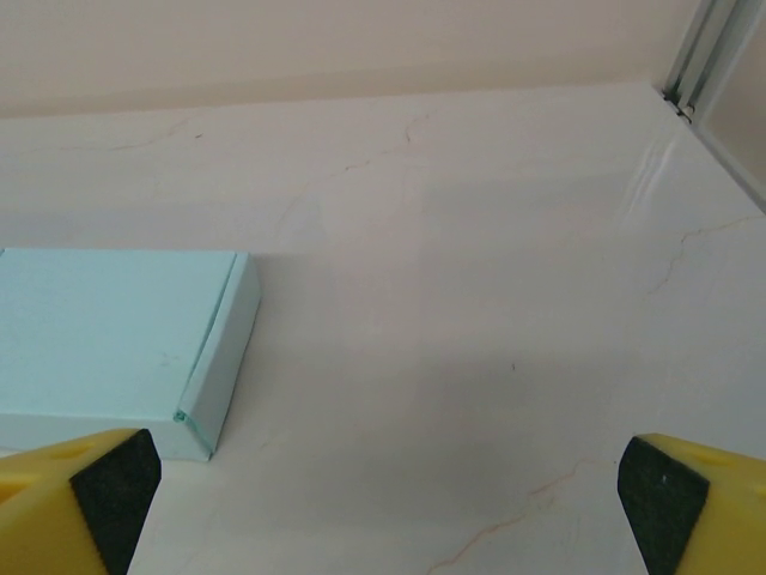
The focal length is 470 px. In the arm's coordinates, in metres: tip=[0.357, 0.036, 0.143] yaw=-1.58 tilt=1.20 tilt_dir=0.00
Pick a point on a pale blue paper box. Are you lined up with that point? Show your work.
Pale blue paper box: pixel (117, 338)
Where the gripper would land if lowered vertically: below the picture
Gap right in the picture: about -0.133 m
Gap up in the picture: about 0.095 m
Picture right, in the arm's axes = (cos(yaw), sin(yaw)) = (cos(-1.58), sin(-1.58)) = (-0.009, -1.000)
Picture up, in the arm's axes = (-sin(yaw), cos(yaw)) = (1.000, -0.009)
Move = gap right * picture right + gap up * picture up = -0.133 * (-0.009, -1.000) + 0.095 * (1.000, -0.009) = (0.096, 0.132) m
New position = tip + move = (0.357, 0.036) + (0.096, 0.132) = (0.453, 0.168) m
Distance to move = sqrt(0.096^2 + 0.132^2) = 0.163 m
Lined up (within 0.02 m)? 0.163 >= 0.02, so no
